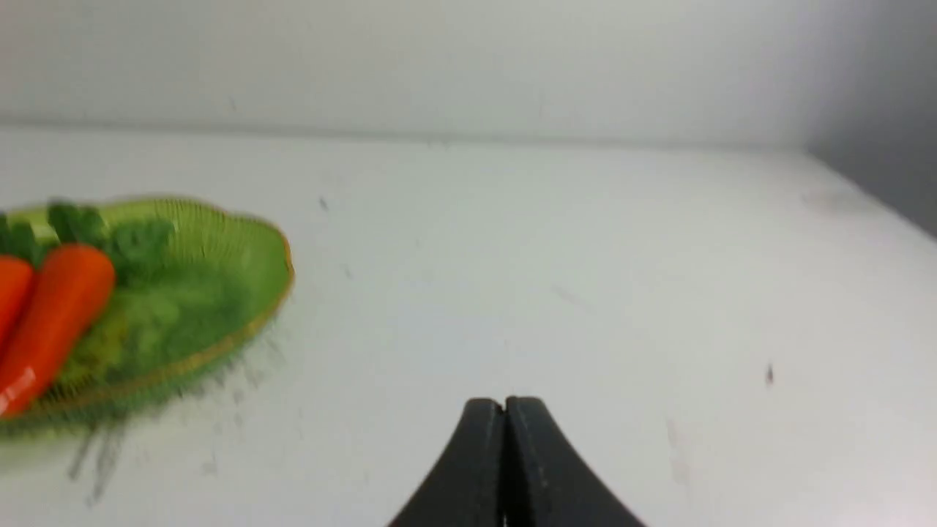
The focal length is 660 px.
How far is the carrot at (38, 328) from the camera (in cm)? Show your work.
Real size ≈ 3.5 cm
Edge pixels: (18, 319), (73, 345)
Size in the image = √((73 − 18)² + (345 − 319)²) = 61 px
Depth = focal length × real size ÷ size in the image = 660 × 3.5 ÷ 61 = 37.9 cm
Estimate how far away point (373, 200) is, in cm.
59.2
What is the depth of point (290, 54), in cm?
72.3
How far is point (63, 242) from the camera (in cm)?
44.6
